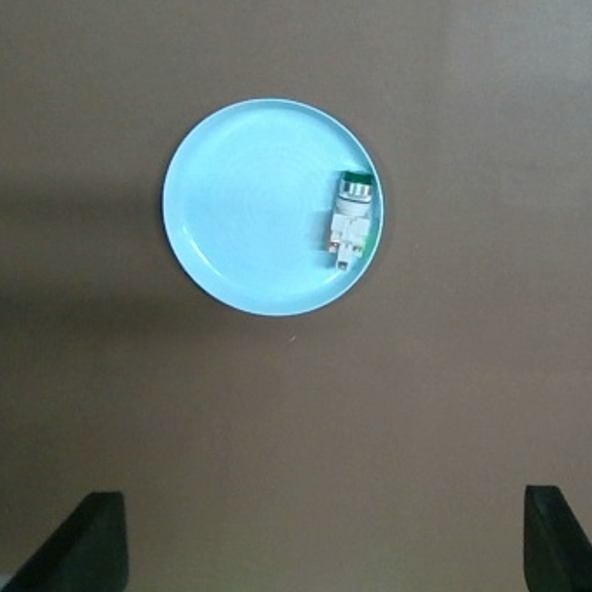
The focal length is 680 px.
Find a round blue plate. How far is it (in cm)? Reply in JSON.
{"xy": [251, 180], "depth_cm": 57.3}
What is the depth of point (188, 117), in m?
0.563
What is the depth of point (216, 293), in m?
0.584
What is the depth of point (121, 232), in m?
0.586
